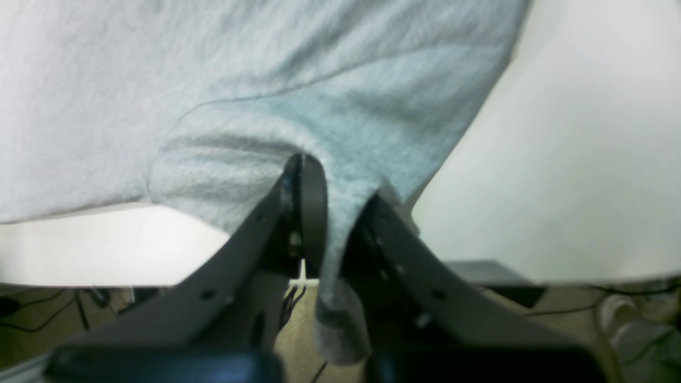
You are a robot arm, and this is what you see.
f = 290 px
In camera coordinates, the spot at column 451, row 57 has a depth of 0.128 m.
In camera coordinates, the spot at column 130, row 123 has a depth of 0.178 m.
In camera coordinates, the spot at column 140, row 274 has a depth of 0.211 m.
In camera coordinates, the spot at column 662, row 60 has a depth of 0.117 m.
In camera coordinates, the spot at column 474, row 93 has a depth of 0.131 m.
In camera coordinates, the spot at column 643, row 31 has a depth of 0.118 m.
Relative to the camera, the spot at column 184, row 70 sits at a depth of 0.170 m.
